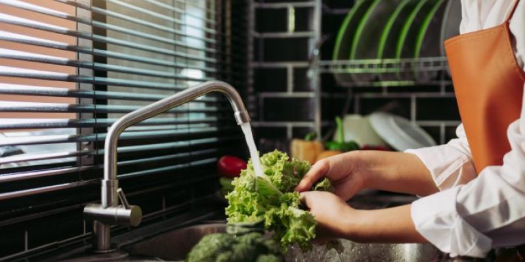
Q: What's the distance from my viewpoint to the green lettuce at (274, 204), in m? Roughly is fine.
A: 1.74 m
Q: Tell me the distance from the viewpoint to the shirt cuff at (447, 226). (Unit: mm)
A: 1625 mm
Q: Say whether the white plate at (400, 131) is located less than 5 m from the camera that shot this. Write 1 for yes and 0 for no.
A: 1
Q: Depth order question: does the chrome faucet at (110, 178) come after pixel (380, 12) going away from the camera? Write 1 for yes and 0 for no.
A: 0
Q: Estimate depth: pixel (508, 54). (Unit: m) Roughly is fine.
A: 1.74 m
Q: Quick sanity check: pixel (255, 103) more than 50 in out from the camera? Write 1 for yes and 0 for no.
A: 1
